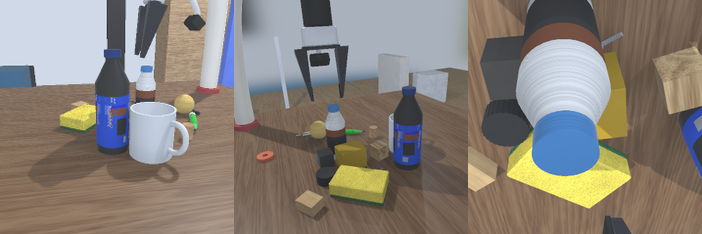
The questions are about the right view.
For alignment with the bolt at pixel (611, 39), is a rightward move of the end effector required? yes
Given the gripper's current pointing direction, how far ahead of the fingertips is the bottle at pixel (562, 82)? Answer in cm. approximately 4 cm
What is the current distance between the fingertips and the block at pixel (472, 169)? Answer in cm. approximately 22 cm
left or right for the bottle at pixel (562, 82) right
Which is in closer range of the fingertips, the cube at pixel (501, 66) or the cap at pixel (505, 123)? the cube
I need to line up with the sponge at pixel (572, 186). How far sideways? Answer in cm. right: 4 cm
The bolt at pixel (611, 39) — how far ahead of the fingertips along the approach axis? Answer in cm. approximately 16 cm
